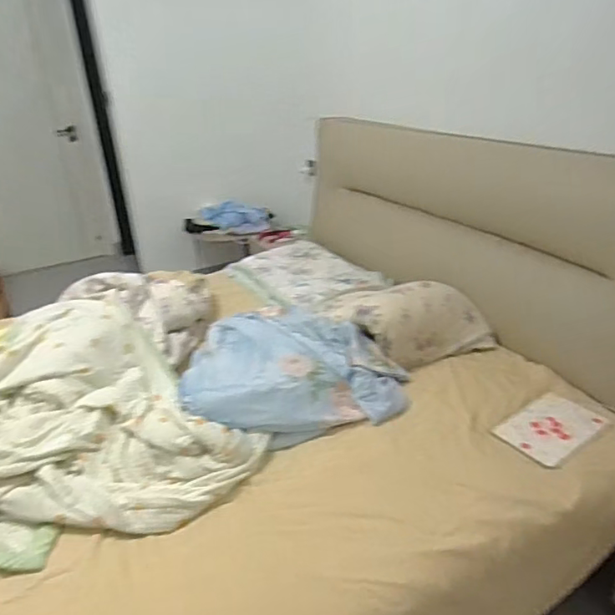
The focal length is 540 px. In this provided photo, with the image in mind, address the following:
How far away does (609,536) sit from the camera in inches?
50.06

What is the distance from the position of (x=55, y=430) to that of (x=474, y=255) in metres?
1.499

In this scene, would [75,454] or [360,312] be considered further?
[360,312]

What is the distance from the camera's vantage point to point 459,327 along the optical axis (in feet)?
5.526

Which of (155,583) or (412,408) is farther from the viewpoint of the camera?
(412,408)

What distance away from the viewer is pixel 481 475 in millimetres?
1267

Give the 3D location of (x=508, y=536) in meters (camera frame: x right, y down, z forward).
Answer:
(0.433, 0.494, 1.157)

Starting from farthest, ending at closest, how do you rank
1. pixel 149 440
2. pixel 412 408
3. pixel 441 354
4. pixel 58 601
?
1. pixel 441 354
2. pixel 412 408
3. pixel 149 440
4. pixel 58 601

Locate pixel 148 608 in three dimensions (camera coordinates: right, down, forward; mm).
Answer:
(-318, 601, 1073)

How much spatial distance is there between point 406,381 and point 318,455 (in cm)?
39.6

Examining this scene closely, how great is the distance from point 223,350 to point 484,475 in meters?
0.831

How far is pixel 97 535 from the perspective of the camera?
1156mm

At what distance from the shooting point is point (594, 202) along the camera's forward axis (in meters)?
1.527

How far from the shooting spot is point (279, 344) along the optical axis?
1618mm

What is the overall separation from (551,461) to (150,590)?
0.948 metres

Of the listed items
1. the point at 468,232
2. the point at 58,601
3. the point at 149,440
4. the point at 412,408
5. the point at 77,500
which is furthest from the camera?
the point at 468,232

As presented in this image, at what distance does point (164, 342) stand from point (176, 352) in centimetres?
5.1

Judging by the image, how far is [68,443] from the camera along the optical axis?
1277 millimetres

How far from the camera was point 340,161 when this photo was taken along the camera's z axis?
256.8cm

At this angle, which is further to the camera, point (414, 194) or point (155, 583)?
point (414, 194)

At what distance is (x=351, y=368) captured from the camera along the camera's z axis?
1555mm

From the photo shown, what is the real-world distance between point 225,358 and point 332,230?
124.6 cm

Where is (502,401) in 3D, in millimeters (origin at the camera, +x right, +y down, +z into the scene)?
(547, 263, 1506)
